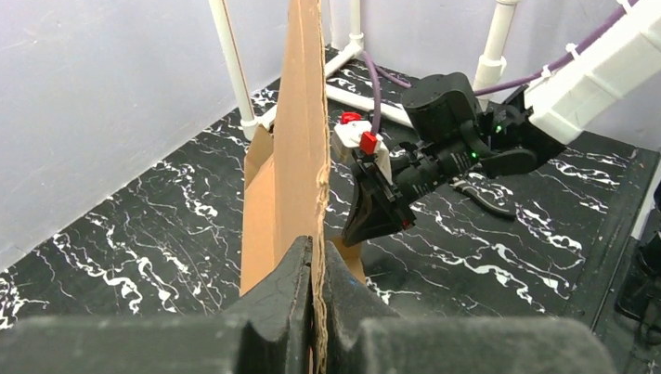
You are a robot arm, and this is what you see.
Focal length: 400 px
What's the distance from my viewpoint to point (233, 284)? Approximately 0.571 metres
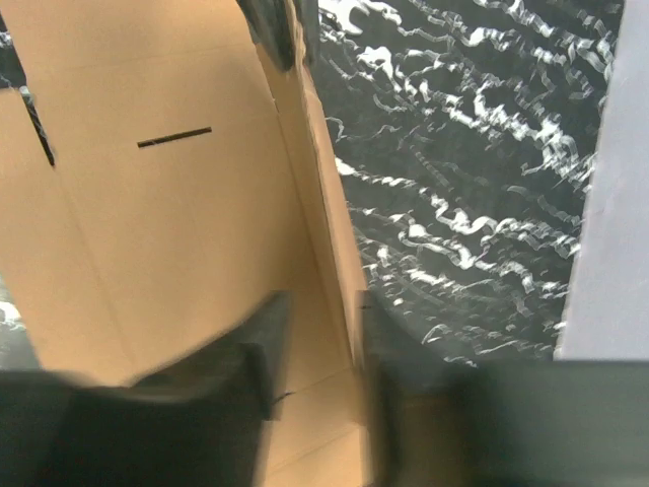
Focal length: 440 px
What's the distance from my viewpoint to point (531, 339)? Approximately 0.546 metres
